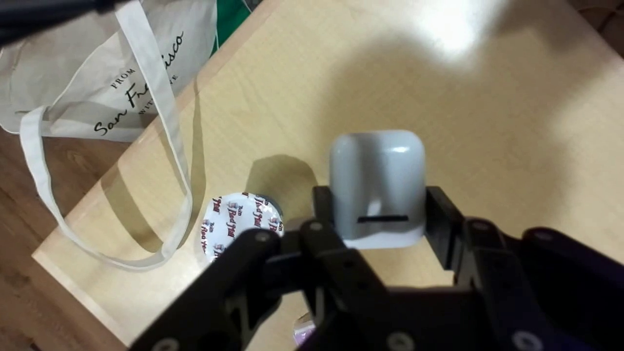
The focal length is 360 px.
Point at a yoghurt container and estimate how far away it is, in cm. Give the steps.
Pixel: (233, 219)
Endpoints: (200, 234), (276, 205)
Apparent size = √((276 − 200)² + (234 − 205)²) = 81 px
True size ≈ 9.8 cm
Depth = focal length × true size / apparent size = 360 × 9.8 / 81 = 43.6 cm
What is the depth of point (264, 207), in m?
0.412
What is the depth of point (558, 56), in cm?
45.2
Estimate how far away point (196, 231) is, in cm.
50.7
